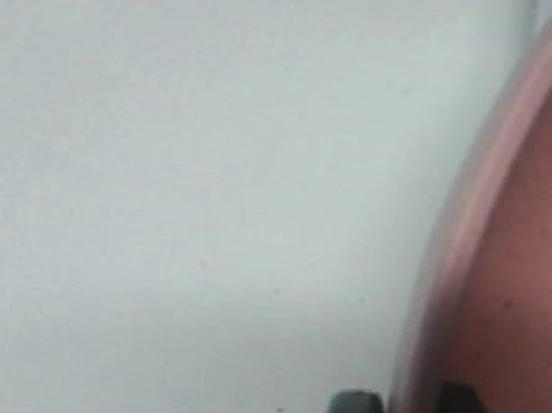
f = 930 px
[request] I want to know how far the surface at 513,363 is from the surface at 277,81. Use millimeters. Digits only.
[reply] 83
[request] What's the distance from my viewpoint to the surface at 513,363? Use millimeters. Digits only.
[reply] 125
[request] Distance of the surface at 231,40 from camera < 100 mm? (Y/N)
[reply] N
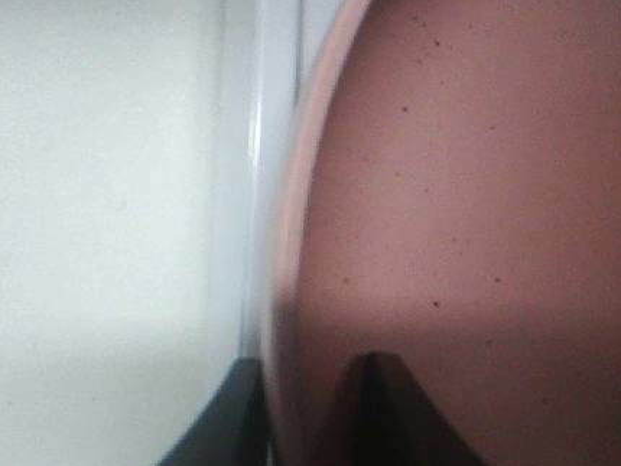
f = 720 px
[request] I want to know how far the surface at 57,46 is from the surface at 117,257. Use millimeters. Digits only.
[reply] 49
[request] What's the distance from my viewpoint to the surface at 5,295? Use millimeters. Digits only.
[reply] 157
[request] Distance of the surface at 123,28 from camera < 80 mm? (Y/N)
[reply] N
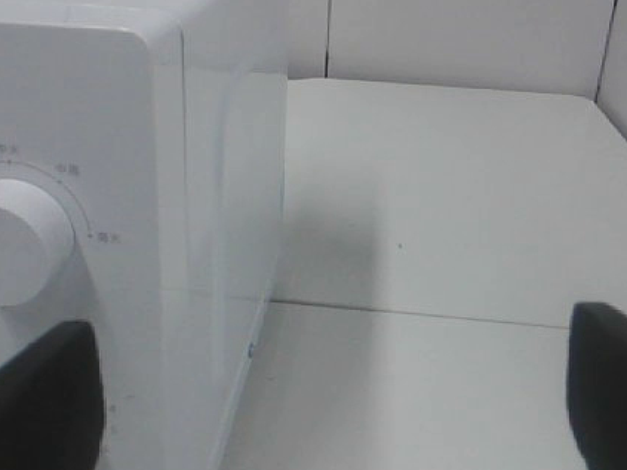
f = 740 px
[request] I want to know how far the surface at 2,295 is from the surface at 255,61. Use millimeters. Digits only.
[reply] 184
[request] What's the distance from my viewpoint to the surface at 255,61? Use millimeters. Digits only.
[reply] 372
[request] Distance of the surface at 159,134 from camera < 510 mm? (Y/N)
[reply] Y
